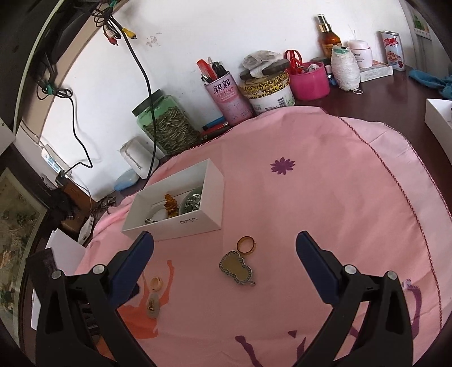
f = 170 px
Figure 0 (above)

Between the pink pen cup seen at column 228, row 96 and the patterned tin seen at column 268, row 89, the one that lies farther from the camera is the pink pen cup.
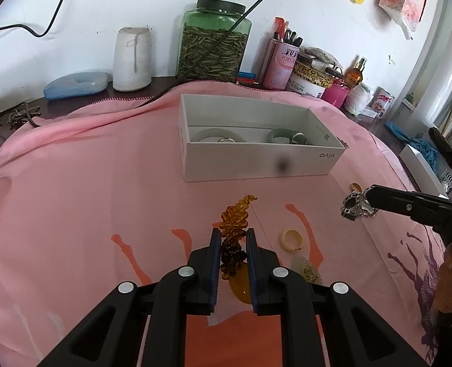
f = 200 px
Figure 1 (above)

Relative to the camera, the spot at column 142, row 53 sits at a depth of 25.4 centimetres.
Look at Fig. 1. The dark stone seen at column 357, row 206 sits 13.3 centimetres from the camera.
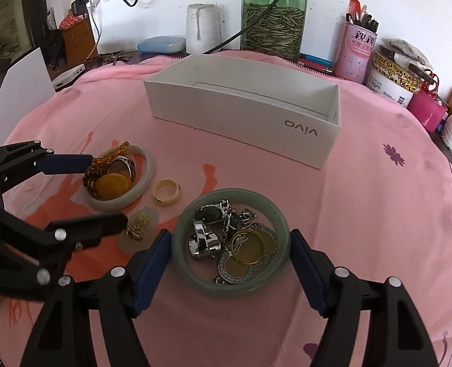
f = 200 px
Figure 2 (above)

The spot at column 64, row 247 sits 7.2 centimetres from the camera.
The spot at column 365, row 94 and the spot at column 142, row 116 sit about 32.6 centimetres from each other.
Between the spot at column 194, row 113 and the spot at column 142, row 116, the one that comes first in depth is the spot at column 194, row 113.
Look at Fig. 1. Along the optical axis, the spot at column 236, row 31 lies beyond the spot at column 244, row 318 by 14.0 centimetres.
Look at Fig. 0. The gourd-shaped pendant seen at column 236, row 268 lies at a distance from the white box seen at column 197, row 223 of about 7.5 centimetres.
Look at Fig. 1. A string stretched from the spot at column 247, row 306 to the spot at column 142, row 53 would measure 36.8 centimetres.
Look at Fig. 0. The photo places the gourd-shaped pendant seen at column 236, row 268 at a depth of 16.8 centimetres.
